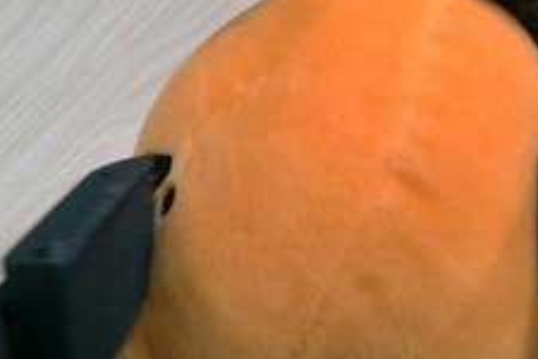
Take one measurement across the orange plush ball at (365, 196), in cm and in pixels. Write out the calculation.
Physical span ~ 6.4 cm
Opposite edges: (163, 196), (536, 196)
Span in the image = 536 - 163 = 373 px
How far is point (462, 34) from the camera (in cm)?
10.2
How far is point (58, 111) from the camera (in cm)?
24.0
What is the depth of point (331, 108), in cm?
8.4
